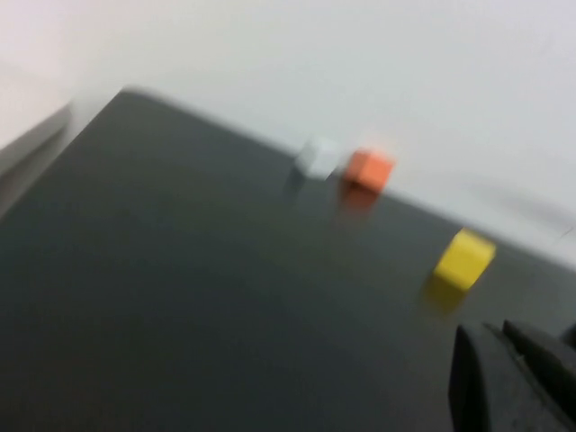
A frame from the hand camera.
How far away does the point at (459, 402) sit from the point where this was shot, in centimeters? 10.7 cm
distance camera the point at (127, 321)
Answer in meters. 0.301 m
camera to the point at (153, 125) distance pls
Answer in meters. 0.562 m
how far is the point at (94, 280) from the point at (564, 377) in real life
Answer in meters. 0.279 m
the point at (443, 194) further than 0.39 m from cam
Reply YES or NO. YES
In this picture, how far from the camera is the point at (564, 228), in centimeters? 71.6 cm
